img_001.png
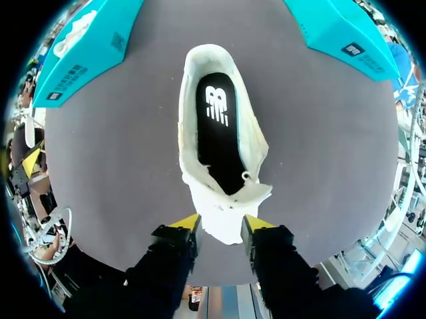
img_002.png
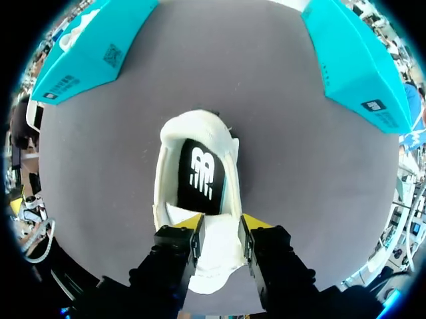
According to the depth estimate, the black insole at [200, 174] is 164 mm from the camera.
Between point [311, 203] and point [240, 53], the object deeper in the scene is point [311, 203].
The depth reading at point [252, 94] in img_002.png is 194 mm.
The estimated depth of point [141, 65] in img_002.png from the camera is 178 mm.
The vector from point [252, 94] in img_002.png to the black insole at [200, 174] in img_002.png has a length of 142 mm.
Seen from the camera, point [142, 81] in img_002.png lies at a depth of 183 mm.
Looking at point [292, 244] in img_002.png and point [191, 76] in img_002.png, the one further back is point [292, 244] in img_002.png.
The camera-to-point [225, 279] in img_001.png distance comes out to 308 mm.
